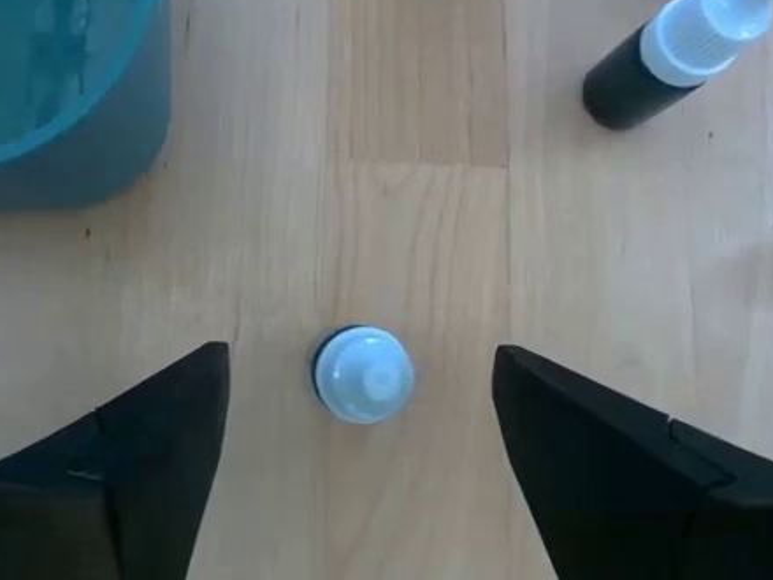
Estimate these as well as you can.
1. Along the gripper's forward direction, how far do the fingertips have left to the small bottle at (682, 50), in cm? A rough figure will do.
3 centimeters from the fingertips.
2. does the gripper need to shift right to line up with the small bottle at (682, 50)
yes
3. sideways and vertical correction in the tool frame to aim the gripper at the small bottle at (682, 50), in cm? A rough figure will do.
The gripper should go 7 centimeters to the right and 6 centimeters up.
